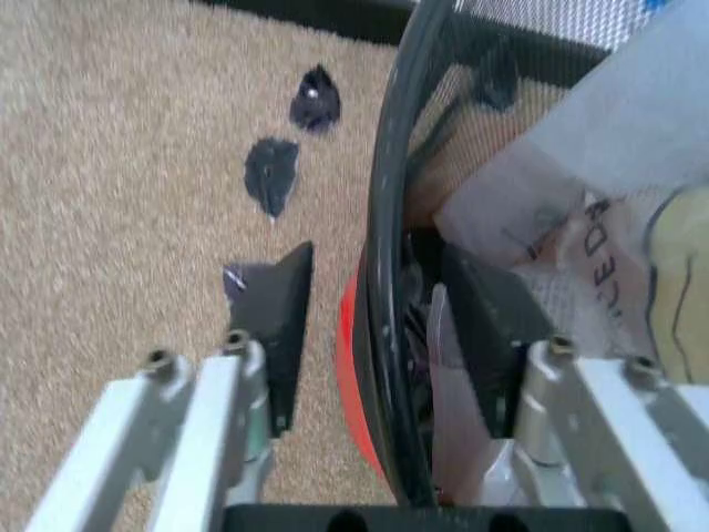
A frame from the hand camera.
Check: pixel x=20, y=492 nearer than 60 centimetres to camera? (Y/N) Y.
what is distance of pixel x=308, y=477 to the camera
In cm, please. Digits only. 31.3
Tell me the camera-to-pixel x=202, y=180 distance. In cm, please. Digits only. 34.3
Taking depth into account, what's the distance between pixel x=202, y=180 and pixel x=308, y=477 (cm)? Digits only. 22.8
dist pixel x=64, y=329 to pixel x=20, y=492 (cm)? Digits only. 9.2
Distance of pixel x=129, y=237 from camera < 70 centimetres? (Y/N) Y.
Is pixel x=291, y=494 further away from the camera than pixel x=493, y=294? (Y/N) Y.
